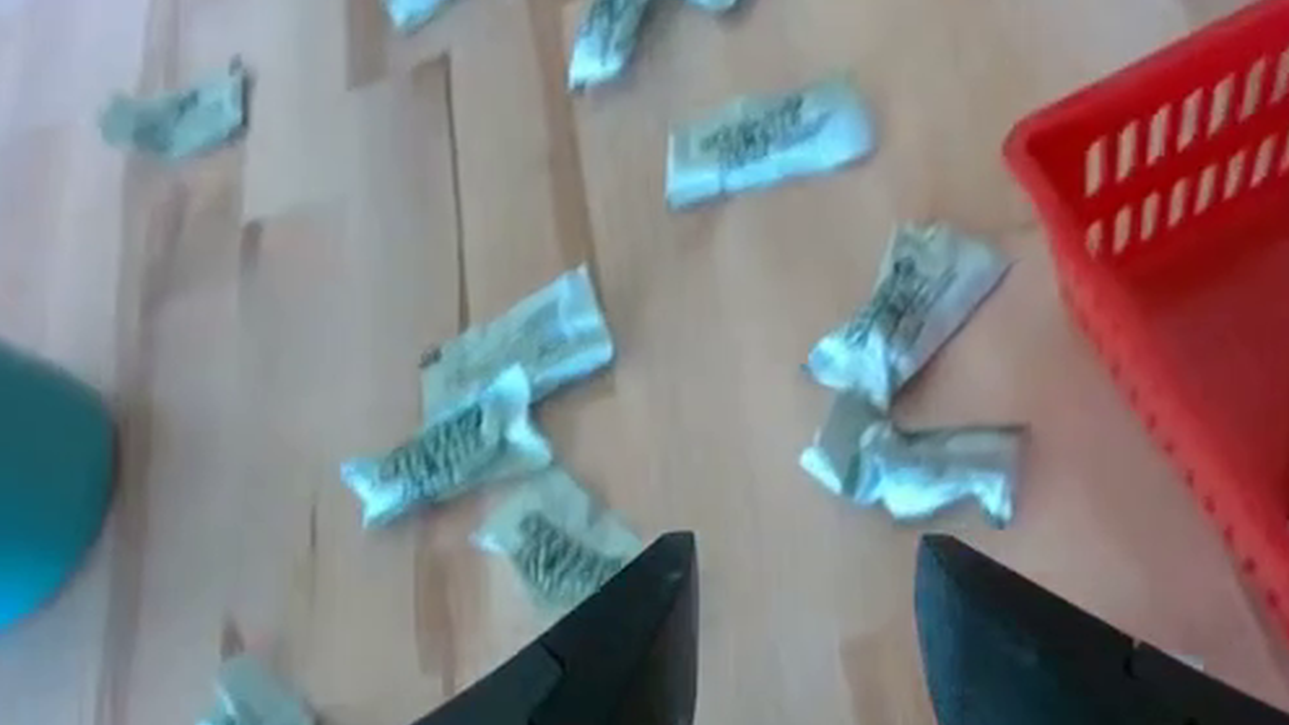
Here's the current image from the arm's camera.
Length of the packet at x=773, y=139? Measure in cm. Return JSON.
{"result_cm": 5.9}
